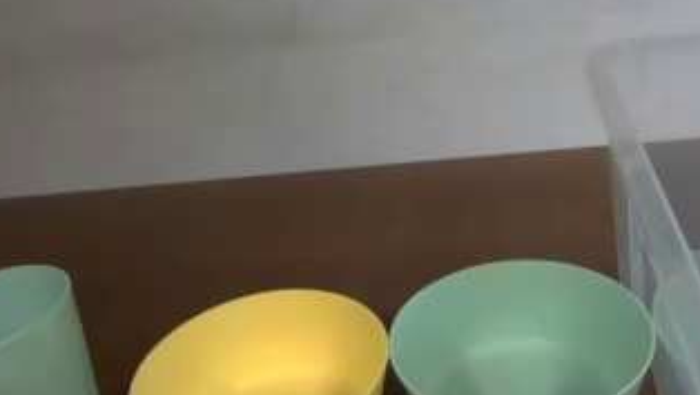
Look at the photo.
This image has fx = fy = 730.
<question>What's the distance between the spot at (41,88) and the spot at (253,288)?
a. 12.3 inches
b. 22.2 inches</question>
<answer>a</answer>
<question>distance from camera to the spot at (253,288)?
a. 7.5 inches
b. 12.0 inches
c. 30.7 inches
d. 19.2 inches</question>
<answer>d</answer>
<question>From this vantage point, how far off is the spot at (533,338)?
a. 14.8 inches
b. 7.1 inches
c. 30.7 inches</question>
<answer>a</answer>
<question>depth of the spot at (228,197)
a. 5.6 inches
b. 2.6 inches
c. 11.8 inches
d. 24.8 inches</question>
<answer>d</answer>
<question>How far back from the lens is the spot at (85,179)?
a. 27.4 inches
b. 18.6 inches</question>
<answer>a</answer>
